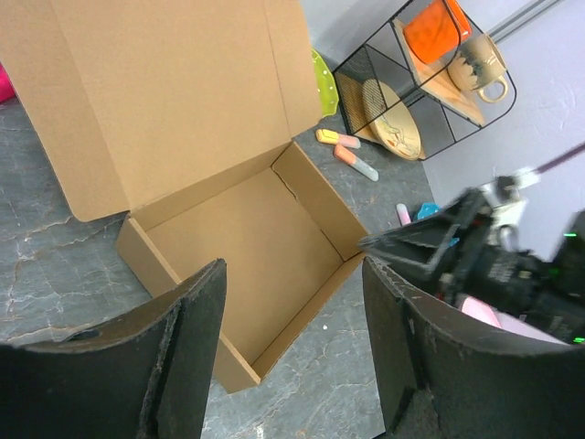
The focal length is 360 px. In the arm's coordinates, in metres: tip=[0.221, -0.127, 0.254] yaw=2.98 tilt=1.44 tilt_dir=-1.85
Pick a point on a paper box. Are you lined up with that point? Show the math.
Paper box: at (167, 107)
Where the gripper would land, going straight down: (115, 347)
Error right in the picture ~ -0.031 m (measured parallel to the ground, though from here the point appears right of the landing spot)
Error up in the picture ~ 0.183 m
Picture right, in the arm's axes = (cos(yaw), sin(yaw)) = (cos(2.98), sin(2.98)) = (-0.987, 0.161)
Picture up, in the arm's axes = (-sin(yaw), cos(yaw)) = (-0.161, -0.987)
Move = error right * picture right + error up * picture up = -0.031 * (-0.987, 0.161) + 0.183 * (-0.161, -0.987) = (0.001, -0.186) m
Target = tip + move = (0.221, -0.127) + (0.001, -0.186) = (0.222, -0.313) m
Distance to move = sqrt(0.001**2 + (-0.186)**2) = 0.186 m
Lined up (within 0.02 m)? 0.186 >= 0.02, so no
